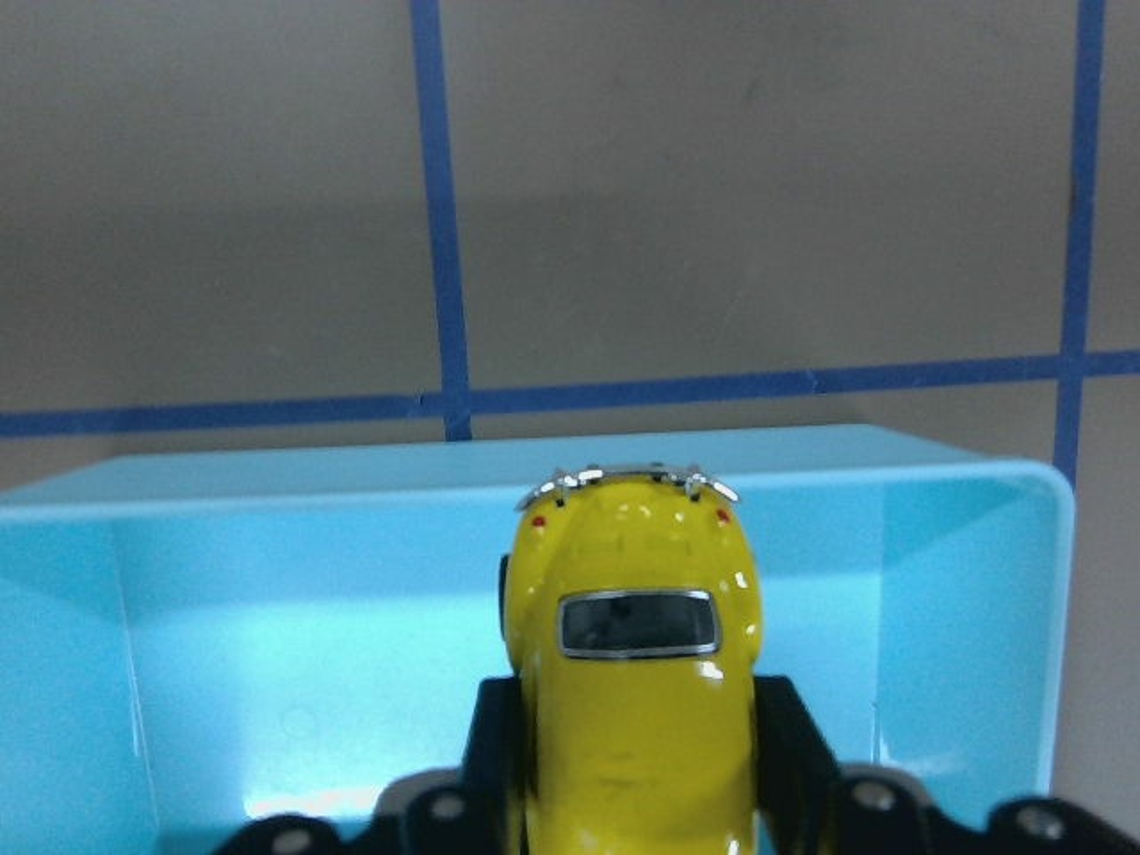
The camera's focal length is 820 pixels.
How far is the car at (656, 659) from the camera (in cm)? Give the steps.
Physical size ≈ 4.5 cm
Edge pixels: (510, 659), (756, 659)
Size in the image = 756 - 510 = 246 px
Distance from the camera = focal length * physical size / size in the image = 820 * 4.5 / 246 = 15.0 cm
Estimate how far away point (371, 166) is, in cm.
29.7
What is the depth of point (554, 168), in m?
0.300
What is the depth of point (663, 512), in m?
0.155
